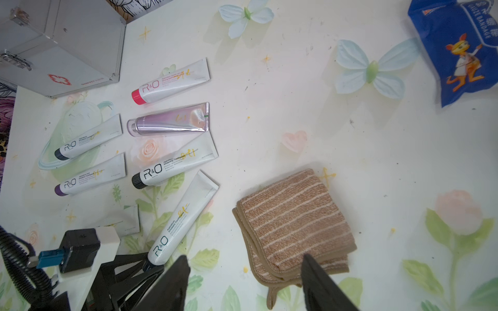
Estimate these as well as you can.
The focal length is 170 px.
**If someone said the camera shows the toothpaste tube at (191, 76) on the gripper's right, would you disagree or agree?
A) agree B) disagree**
B

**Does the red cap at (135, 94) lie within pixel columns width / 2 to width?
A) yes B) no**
B

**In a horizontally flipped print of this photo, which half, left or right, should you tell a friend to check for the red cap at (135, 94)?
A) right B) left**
A

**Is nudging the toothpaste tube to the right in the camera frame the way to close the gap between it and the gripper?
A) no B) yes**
B

